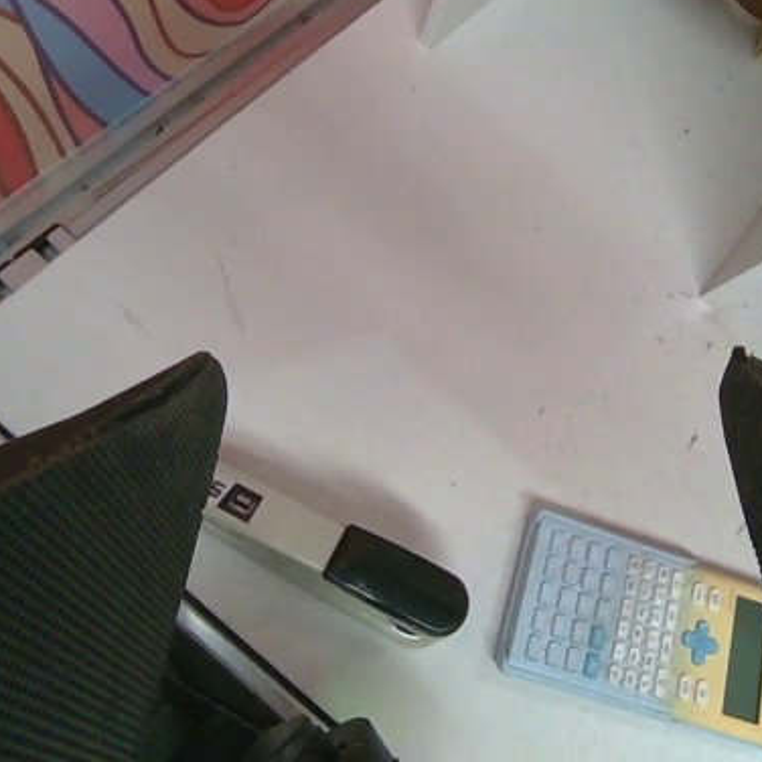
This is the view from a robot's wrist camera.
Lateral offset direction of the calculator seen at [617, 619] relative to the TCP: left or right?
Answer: right
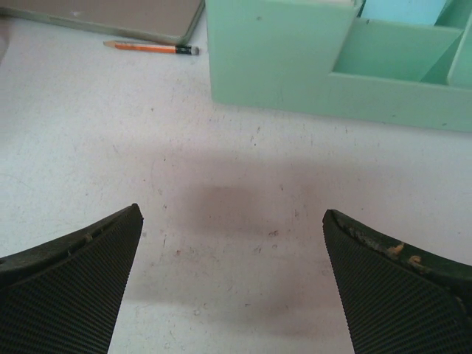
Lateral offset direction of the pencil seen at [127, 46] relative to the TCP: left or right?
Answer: left
